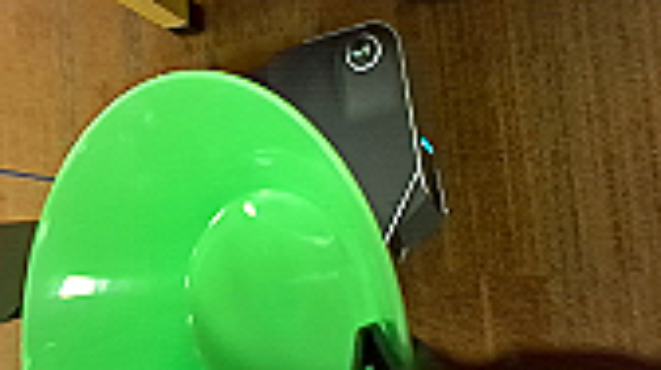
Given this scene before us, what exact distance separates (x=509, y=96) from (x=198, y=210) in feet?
2.313

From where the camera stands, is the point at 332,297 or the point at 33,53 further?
the point at 33,53

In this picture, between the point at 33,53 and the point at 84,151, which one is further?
the point at 33,53

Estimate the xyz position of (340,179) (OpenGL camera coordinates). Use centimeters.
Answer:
(0.4, 0.2, -13.1)

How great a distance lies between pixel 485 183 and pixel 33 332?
0.731m

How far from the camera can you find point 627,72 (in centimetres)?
64.5

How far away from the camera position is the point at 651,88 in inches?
24.90

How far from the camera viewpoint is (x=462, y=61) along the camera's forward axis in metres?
0.744

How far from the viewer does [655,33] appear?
0.631 metres

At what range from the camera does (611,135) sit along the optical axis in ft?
2.147

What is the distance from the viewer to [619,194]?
65.0 cm

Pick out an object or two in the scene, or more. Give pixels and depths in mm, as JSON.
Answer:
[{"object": "green bowl", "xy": [206, 238], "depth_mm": 192}]

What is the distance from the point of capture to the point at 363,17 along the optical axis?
2.694 feet

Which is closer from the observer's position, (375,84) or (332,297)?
(332,297)

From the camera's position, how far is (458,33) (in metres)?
0.746

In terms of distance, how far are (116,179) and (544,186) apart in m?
0.738

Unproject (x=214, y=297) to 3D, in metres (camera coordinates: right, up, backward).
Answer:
(-0.059, -0.058, -0.182)

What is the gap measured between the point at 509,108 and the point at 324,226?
681 millimetres
